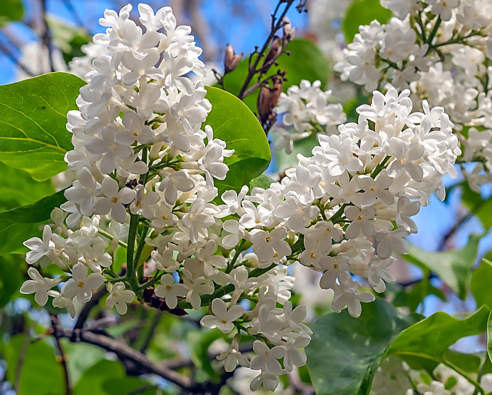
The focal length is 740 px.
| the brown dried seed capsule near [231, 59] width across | 0.7 centimeters |
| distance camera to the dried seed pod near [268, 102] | 28.2 centimeters |
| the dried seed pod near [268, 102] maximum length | 2.1 centimeters |
